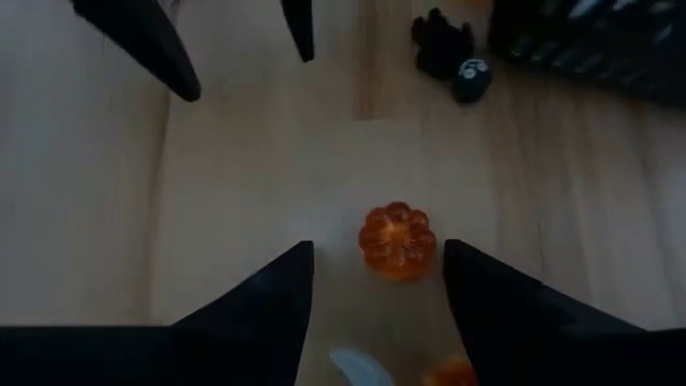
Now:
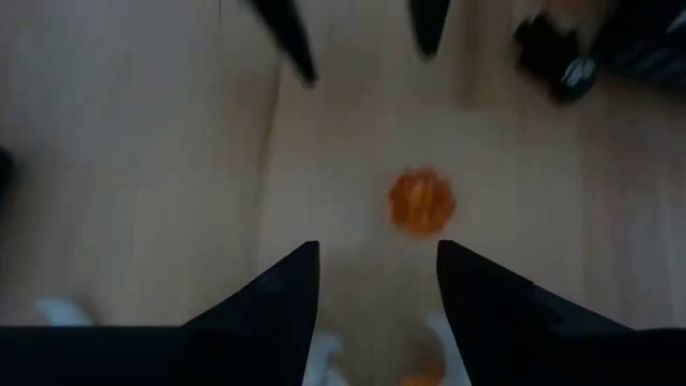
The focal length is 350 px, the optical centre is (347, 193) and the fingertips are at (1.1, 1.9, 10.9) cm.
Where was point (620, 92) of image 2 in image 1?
[524, 81]
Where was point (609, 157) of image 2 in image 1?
[519, 156]
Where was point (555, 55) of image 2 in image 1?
[451, 51]
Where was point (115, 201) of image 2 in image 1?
out of view
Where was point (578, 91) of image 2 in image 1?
[477, 91]
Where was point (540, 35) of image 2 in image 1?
[435, 31]
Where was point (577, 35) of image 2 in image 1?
[471, 28]
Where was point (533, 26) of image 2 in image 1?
[429, 21]
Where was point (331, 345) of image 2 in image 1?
out of view
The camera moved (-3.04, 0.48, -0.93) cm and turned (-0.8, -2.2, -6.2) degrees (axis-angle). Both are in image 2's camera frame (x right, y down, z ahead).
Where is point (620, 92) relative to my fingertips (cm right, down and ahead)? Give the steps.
Same point in image 1: (524, 81)
Lens distortion: small
With the camera's turn undone = (524, 81) rotated by (0.8, 2.2, 6.2) degrees = (554, 94)
Parallax in x = 554 - 620 = -66 px
Pixels from centre = 554 - 347 = 207 px
Depth = (focal length * move right - pixels from centre * move ahead) / parallax = (350 * (-3.04) - 207 * (-0.93)) / (-66) = (-1064 - (-192.51)) / (-66) = -871.49 / (-66) = 13.2 cm
Right of the camera = (x - centre x) * depth / focal length = (620 - 347) * 13.2 / 350 = 10.3 cm
Down from the camera = (y - centre y) * depth / focal length = (92 - 193) * 13.2 / 350 = -3.8 cm
From the fingertips = (right, down, depth) - fingertips = (10.3, -3.8, 13.2) - (1.1, 1.9, 10.9) = (9.2, -5.7, 2.3) cm
Between the fingers? no
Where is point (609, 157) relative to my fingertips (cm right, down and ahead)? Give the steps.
Same point in image 1: (519, 156)
Lens distortion: small
With the camera's turn undone = (519, 156) rotated by (0.8, 2.2, 6.2) degrees = (540, 170)
Parallax in x = 540 - 609 = -69 px
Pixels from centre = 540 - 347 = 193 px
Depth = (focal length * move right - pixels from centre * move ahead) / parallax = (350 * (-3.04) - 193 * (-0.93)) / (-69) = (-1064 - (-179.49)) / (-69) = -884.51 / (-69) = 12.8 cm
Right of the camera = (x - centre x) * depth / focal length = (609 - 347) * 12.8 / 350 = 9.6 cm
Down from the camera = (y - centre y) * depth / focal length = (157 - 193) * 12.8 / 350 = -1.3 cm
From the fingertips = (right, down, depth) - fingertips = (9.6, -1.3, 12.8) - (1.1, 1.9, 10.9) = (8.5, -3.2, 1.9) cm
Between the fingers? no
